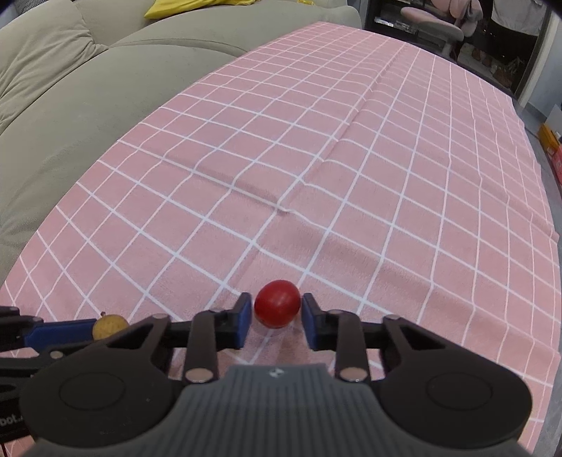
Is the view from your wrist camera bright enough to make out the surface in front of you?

Yes, it's evenly lit and clear.

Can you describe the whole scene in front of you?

I'm looking across a surface covered in pink cloth with a white grid pattern, with my dark gripper at the bottom of the view. A grey-green sofa with something yellow on it is at the upper left, and a chair is in the background at the upper right.

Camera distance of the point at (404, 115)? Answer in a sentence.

The depth is 29.9 cm.

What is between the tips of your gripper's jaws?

A small, round red object.

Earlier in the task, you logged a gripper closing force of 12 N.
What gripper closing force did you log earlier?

12 N

